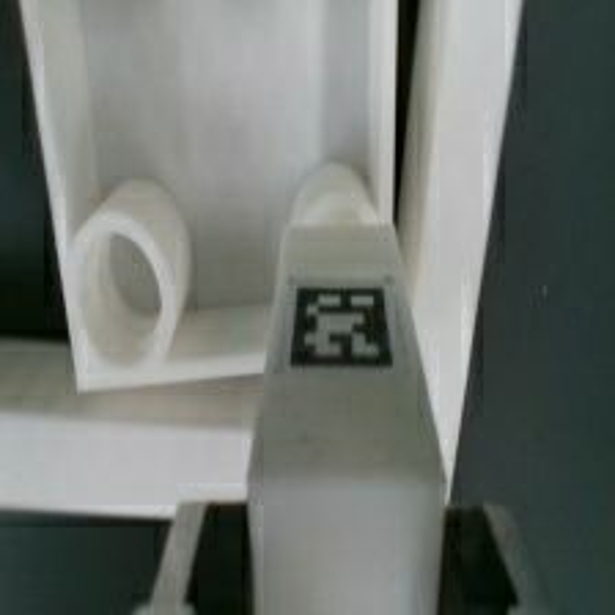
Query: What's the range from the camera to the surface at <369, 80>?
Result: Approximately 15.3 centimetres
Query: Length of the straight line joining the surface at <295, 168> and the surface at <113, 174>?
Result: Approximately 6.5 centimetres
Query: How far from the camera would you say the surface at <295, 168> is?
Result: Approximately 15.9 centimetres
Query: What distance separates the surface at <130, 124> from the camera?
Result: Approximately 15.3 centimetres
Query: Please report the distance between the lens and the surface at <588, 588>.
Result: Approximately 21.1 centimetres
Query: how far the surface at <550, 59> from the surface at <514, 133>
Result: Approximately 1.8 centimetres
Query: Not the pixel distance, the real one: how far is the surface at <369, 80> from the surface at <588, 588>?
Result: Approximately 17.7 centimetres
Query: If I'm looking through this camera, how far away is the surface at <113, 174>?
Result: Approximately 15.6 centimetres
